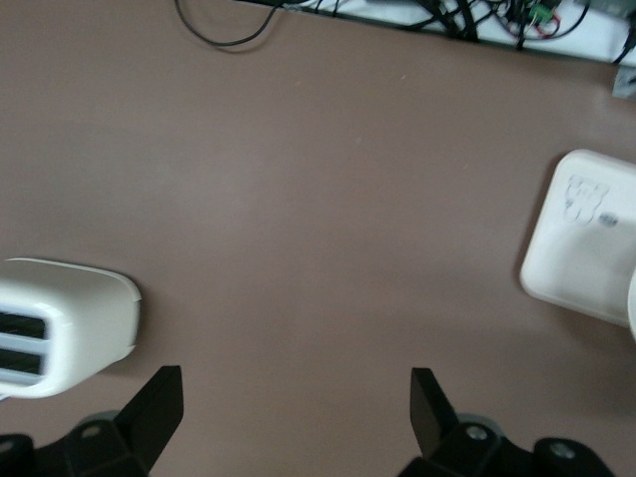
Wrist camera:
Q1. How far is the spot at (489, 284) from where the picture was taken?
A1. Looking through the camera, the spot at (489, 284) is about 574 millimeters away.

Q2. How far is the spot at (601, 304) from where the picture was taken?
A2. Looking through the camera, the spot at (601, 304) is about 564 millimeters away.

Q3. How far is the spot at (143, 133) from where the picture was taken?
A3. Looking through the camera, the spot at (143, 133) is about 581 millimeters away.

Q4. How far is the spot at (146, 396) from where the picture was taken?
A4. Looking through the camera, the spot at (146, 396) is about 125 millimeters away.

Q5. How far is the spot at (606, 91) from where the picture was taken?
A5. Looking through the camera, the spot at (606, 91) is about 563 millimeters away.

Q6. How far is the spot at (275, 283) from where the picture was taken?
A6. Looking through the camera, the spot at (275, 283) is about 582 millimeters away.

